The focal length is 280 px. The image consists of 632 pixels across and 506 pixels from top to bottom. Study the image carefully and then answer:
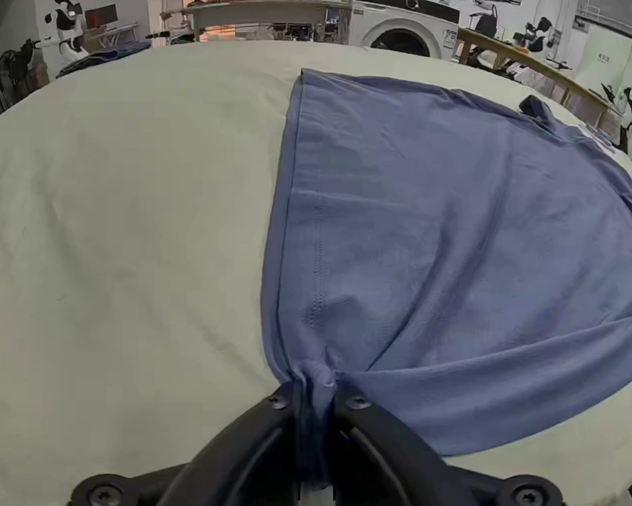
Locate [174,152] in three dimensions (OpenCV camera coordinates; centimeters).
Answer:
(-11.7, -8.4, 20.7)

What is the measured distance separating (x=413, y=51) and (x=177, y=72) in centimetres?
142.1

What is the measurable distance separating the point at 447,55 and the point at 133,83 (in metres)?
1.59

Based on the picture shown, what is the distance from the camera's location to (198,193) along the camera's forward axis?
181mm

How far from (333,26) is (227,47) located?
3.593ft

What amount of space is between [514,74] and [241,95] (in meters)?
4.90

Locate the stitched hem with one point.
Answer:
[319,241]

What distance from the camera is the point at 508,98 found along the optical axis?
55.5cm

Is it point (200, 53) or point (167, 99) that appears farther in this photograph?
point (200, 53)

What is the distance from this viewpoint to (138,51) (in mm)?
665

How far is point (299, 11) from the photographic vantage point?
1.16 m

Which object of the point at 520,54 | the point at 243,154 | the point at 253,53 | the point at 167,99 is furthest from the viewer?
the point at 520,54

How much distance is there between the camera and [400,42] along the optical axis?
4.002 feet

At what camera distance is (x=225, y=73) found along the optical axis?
37.6 cm

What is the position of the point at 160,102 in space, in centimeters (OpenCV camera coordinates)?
(-19.0, -18.7, 28.3)

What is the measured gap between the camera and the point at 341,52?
61.1cm

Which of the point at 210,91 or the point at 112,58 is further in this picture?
the point at 112,58

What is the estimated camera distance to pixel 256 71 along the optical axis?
388 millimetres
